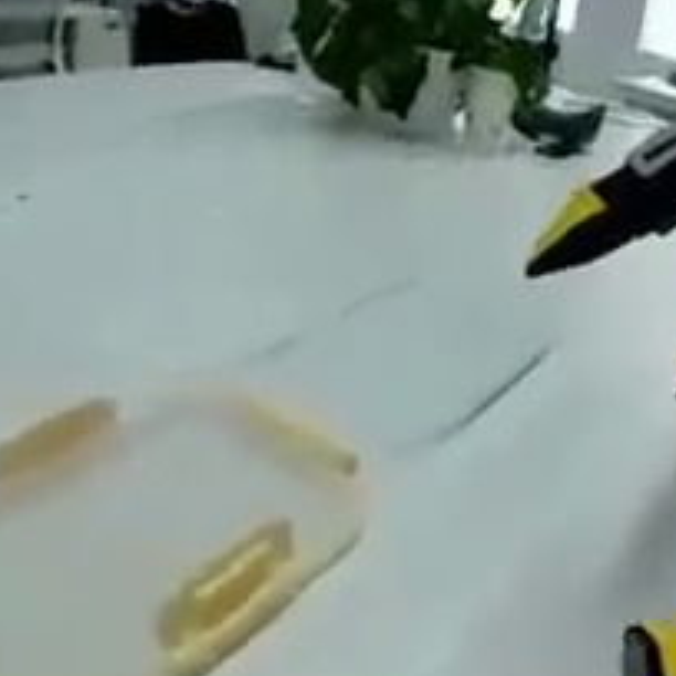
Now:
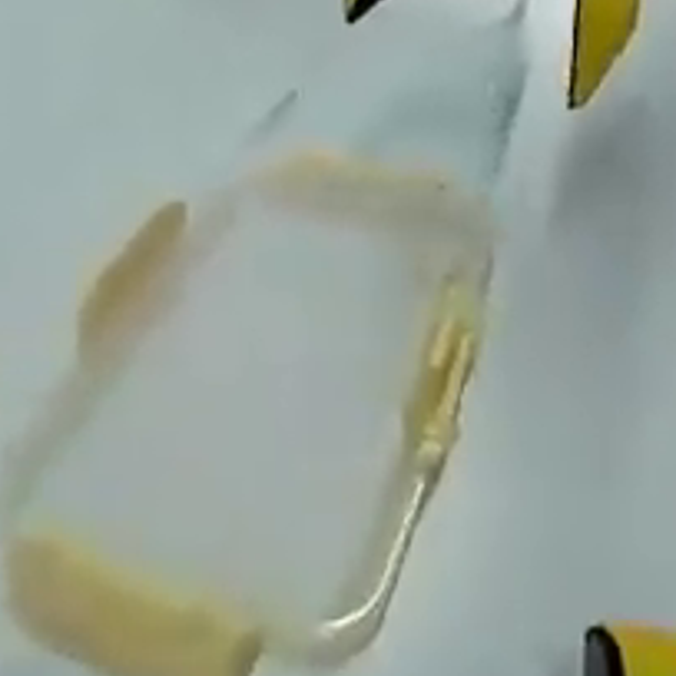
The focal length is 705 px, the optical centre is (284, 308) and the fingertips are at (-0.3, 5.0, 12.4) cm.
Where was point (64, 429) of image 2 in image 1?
out of view
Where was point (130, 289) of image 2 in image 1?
[49, 453]
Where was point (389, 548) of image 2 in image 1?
out of view
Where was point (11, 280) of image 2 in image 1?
out of view
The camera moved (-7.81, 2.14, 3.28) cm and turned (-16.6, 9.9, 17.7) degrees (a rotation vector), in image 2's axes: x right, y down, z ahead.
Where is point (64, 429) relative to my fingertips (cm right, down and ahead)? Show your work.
In image 1: out of view, so can't triangulate
Estimated depth: about 19.8 cm
Right of the camera: about -6.4 cm
Down from the camera: about 3.5 cm
From the fingertips = (right, down, depth) - fingertips = (-6.4, 3.5, 19.8) - (-0.3, 5.0, 12.4) = (-6.1, -1.5, 7.4) cm
Is that point where the fingertips would close? no
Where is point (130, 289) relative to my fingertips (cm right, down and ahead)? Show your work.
In image 1: (49, 453)
Lens distortion: significant, but it mostly cancels in the depth
Corrected for the turn = (49, 453) rotated by (16.6, -9.9, -17.7) degrees = (-57, 338)
Shift in x = -57 - 130 = -187 px
Pixels from centre = -57 - 284 = -341 px
Depth = (focal length * move right - pixels from centre * move ahead) / shift = (705 * (-7.81) - (-341) * 3.28) / (-187) = (-5506.05 - (-1118.48)) / (-187) = -4387.57 / (-187) = 23.5 cm
Right of the camera = (x - centre x) * depth / focal length = (130 - 284) * 23.5 / 705 = -5.1 cm
Down from the camera = (y - centre y) * depth / focal length = (289 - 308) * 23.5 / 705 = -0.6 cm
From the fingertips = (right, down, depth) - fingertips = (-5.1, -0.6, 23.5) - (-0.3, 5.0, 12.4) = (-4.8, -5.6, 11.1) cm
Is that point where the fingertips would close? no
